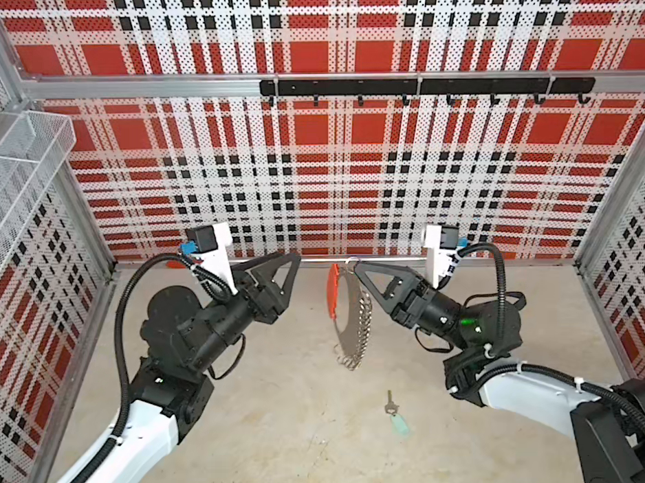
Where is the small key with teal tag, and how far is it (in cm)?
(391, 407), 99.3 cm
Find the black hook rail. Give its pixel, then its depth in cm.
(315, 88), 90.9 cm
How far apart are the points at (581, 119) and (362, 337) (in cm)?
67.7
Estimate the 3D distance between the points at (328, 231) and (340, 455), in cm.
56.7
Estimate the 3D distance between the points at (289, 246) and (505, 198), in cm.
53.2
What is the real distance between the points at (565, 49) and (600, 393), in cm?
66.9
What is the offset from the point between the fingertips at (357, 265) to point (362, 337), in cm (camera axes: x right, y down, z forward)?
0.9, 10.2, 1.9
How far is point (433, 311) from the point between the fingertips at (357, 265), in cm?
12.3
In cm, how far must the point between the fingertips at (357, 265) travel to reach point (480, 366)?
21.8
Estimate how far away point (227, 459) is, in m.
0.92
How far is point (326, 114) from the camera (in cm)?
99.7
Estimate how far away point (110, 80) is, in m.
0.93
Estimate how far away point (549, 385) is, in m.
0.59
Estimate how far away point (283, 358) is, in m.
1.06
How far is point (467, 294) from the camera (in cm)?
69.6
